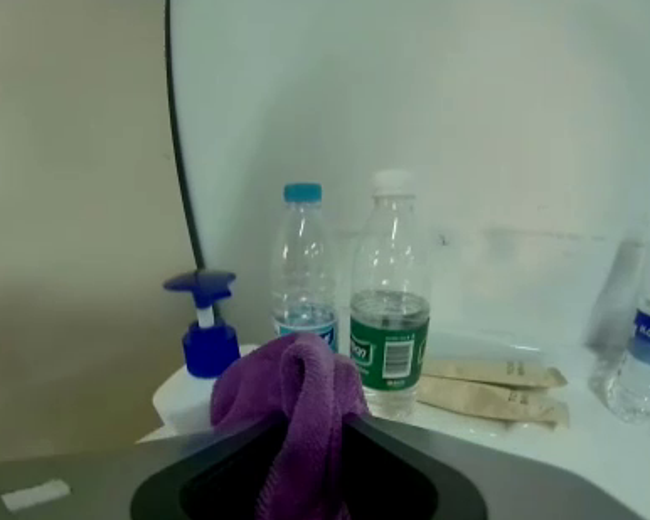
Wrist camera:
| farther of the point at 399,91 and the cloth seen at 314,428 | The point at 399,91. |
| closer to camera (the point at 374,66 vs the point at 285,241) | The point at 285,241. |
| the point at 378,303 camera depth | 182 millimetres. |
